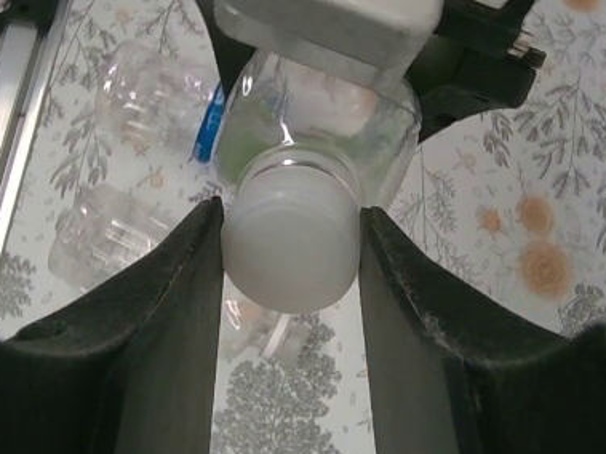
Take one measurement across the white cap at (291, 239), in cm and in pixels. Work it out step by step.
Real size ≈ 3.3 cm
Opposite edges: (291, 167), (291, 312)
Size in pixels = 312 − 167 = 145 px
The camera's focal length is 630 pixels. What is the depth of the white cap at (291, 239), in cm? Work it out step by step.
Distance from the camera = focal length × real size / size in pixels = 630 × 3.3 / 145 = 14.3 cm
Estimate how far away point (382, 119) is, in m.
0.18
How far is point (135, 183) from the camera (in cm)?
44.1
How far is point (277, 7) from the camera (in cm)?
11.7
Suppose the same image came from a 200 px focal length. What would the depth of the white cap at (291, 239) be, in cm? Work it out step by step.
Distance from the camera = focal length × real size / size in pixels = 200 × 3.3 / 145 = 4.6 cm
